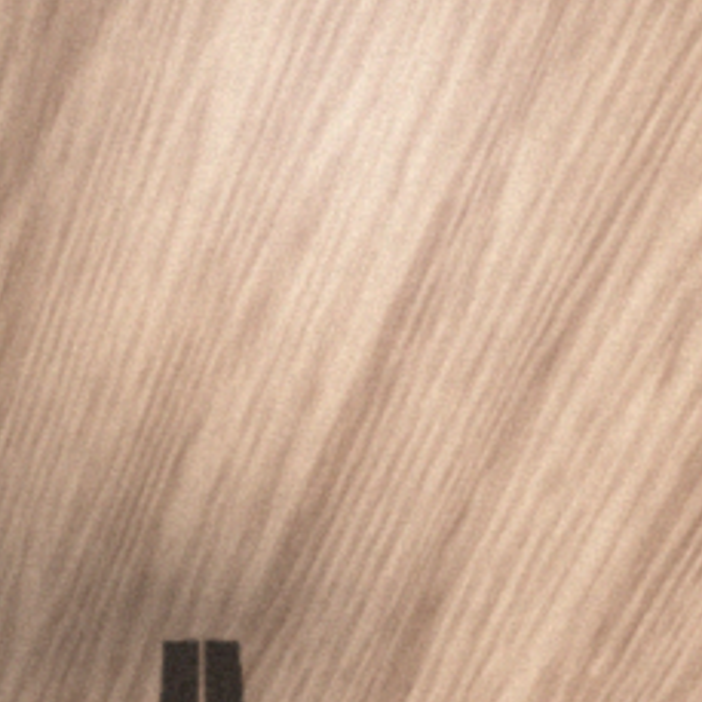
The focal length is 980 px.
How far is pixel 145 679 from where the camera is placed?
0.178 meters

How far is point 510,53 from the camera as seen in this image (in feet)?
0.522

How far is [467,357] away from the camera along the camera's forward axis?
0.565 ft

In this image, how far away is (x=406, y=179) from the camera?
6.36 inches
